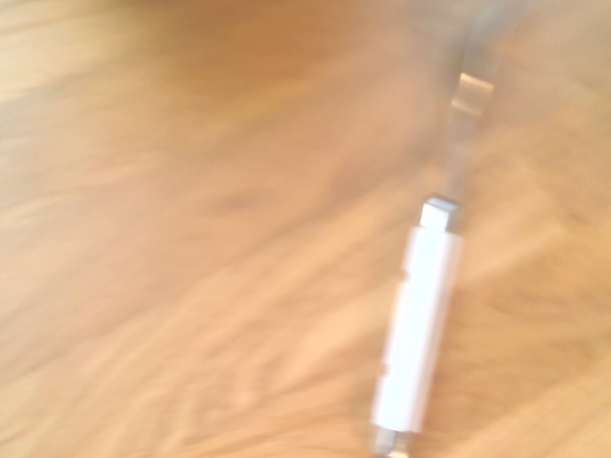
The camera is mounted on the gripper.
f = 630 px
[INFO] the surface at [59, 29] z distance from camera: 24.7cm
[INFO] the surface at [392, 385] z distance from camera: 23.8cm
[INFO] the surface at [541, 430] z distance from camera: 24.0cm
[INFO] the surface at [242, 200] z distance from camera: 24.3cm
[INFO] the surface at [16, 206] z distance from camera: 23.6cm
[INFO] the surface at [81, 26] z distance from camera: 24.7cm
